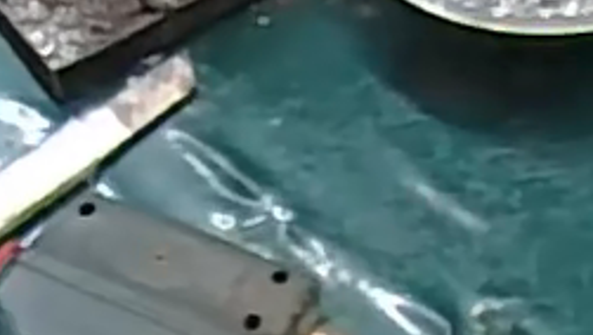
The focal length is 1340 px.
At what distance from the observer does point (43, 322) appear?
0.369m

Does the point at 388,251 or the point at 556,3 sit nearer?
the point at 388,251

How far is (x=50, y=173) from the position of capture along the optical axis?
0.427m

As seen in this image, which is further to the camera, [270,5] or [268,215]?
[270,5]

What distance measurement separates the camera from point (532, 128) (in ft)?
1.451

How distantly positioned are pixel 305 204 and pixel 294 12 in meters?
0.086

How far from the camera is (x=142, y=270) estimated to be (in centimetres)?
37.6

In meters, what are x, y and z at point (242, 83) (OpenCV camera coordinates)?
(-0.019, -0.029, 0.457)

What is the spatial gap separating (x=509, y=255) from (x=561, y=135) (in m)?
0.053

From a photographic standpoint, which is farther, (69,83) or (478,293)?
(69,83)

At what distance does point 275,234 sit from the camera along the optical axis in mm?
414

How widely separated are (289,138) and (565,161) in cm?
8.8

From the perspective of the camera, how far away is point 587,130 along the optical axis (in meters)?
0.441

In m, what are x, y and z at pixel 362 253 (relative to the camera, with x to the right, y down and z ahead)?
(0.020, 0.026, 0.410)

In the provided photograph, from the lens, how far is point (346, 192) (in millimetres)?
425

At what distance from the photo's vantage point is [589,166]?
1.412 feet

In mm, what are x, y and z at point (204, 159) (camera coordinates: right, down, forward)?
(-30, -3, 436)

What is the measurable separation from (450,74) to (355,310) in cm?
10.3

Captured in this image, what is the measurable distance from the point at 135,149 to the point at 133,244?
6.3 centimetres

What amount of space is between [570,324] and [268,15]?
0.157 meters

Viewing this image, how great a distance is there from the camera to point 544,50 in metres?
0.465
